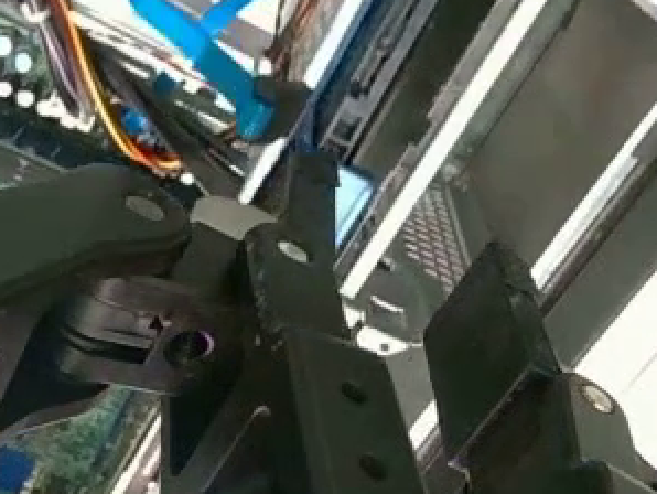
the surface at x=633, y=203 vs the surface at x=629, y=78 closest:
The surface at x=633, y=203
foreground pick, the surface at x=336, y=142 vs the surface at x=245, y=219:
The surface at x=245, y=219
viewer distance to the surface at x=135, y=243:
108 mm
